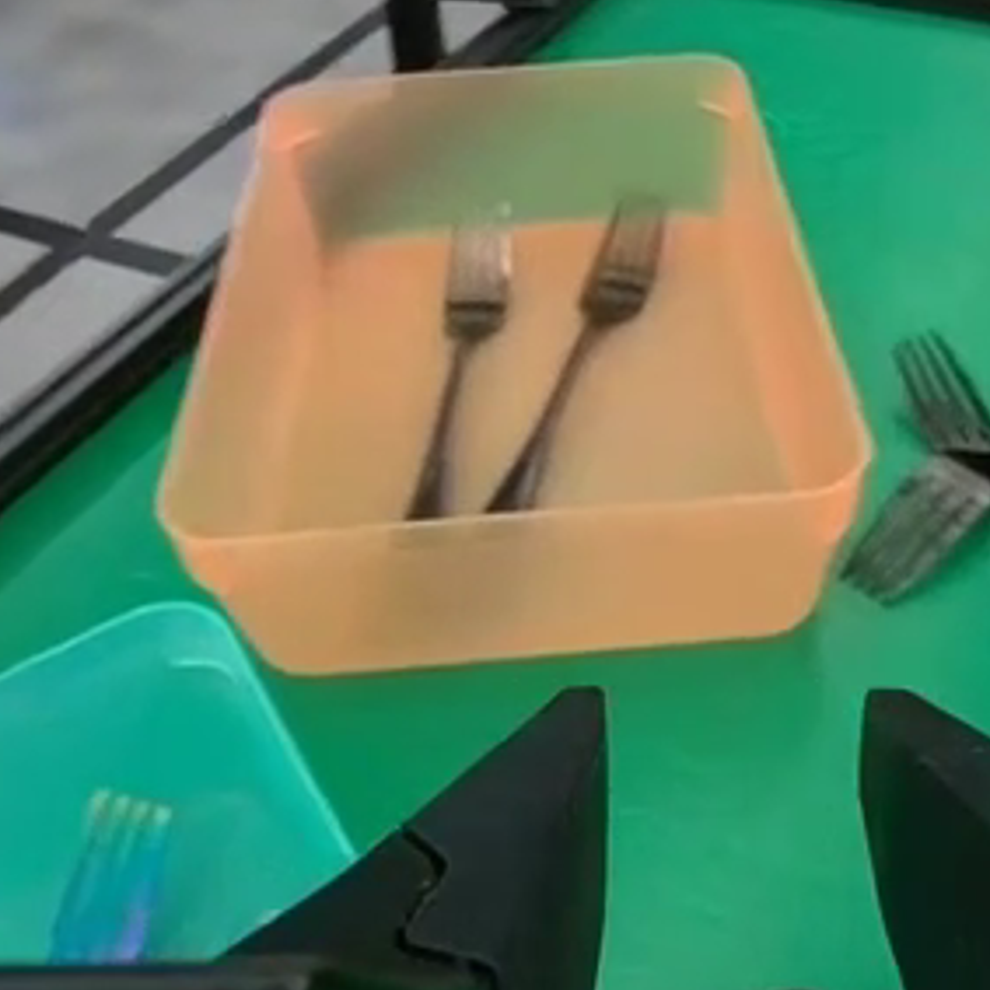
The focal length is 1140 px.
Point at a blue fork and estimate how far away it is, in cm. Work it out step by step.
Position in the image: (113, 865)
Endpoints: (72, 872), (161, 894)
Apparent size = √((161 - 72)² + (894 - 872)²) = 92 px
Physical size ≈ 2.3 cm
Distance from the camera = focal length · physical size / apparent size = 1140 · 2.3 / 92 = 28.5 cm
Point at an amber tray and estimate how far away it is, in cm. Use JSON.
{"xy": [519, 362], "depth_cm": 42.7}
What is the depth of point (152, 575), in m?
0.364
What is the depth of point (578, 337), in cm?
43.3
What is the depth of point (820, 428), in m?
0.347
